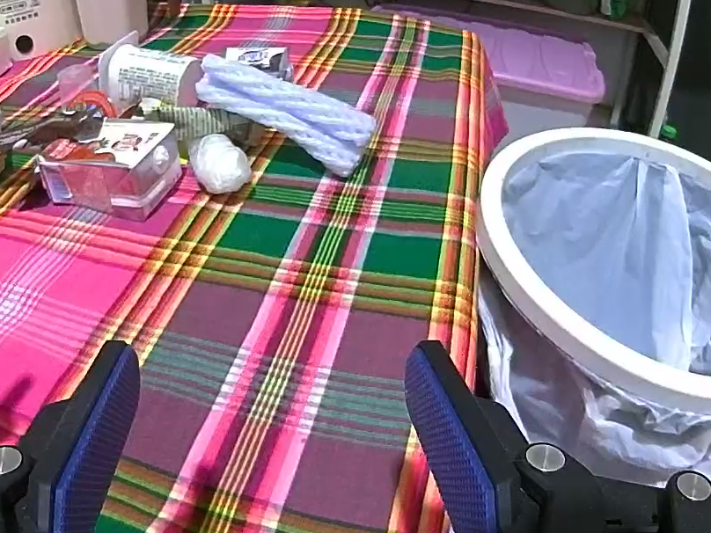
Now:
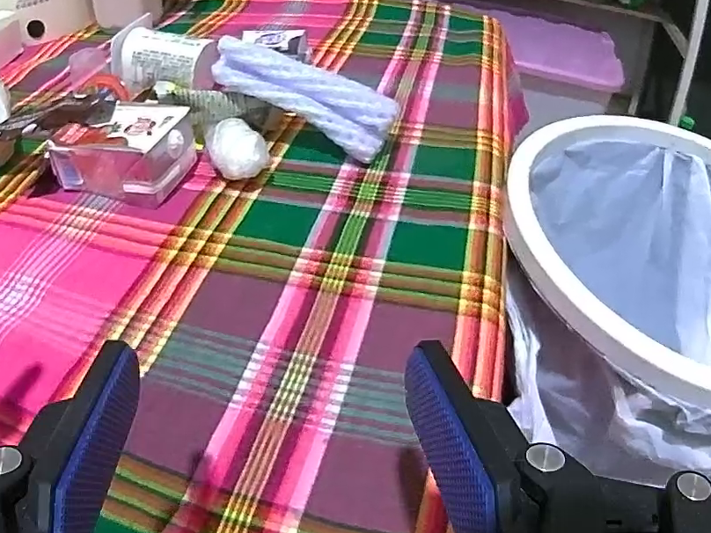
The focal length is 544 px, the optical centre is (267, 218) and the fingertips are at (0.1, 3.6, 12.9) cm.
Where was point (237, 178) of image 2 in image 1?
[220, 192]
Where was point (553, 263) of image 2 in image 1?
[523, 272]
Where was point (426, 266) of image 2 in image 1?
[401, 276]
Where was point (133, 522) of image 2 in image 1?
[129, 518]
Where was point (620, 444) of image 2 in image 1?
[592, 445]
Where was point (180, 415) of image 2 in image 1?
[170, 417]
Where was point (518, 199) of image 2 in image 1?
[491, 210]
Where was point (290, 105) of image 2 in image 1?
[271, 122]
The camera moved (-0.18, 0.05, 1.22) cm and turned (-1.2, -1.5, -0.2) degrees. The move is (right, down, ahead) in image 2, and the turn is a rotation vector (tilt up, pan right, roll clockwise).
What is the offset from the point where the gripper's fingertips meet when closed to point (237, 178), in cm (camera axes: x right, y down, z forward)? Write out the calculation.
Same point in image 1: (220, 192)
Lens distortion: small
Corrected for the turn = (220, 192) rotated by (1.2, 1.5, 0.2) degrees = (234, 180)
Parallax in x = 234 - 237 = -3 px, too small to triangulate
Estimated depth: about 29.4 cm
Right of the camera = (x - centre x) * depth / focal length = (237 - 267) * 29.4 / 544 = -1.6 cm
Down from the camera = (y - centre y) * depth / focal length = (178 - 218) * 29.4 / 544 = -2.2 cm
From the fingertips = (right, down, depth) - fingertips = (-1.6, -2.2, 29.4) - (0.1, 3.6, 12.9) = (-1.7, -5.8, 16.5) cm
Between the fingers? no
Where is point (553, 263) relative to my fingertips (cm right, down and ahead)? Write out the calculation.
Same point in image 1: (523, 272)
Lens distortion: too large to triangulate
Estimated depth: about 22.1 cm
Right of the camera: about 12.9 cm
Down from the camera: about 2.0 cm
From the fingertips = (right, down, depth) - fingertips = (12.9, 2.0, 22.1) - (0.1, 3.6, 12.9) = (12.8, -1.6, 9.2) cm
Between the fingers? no
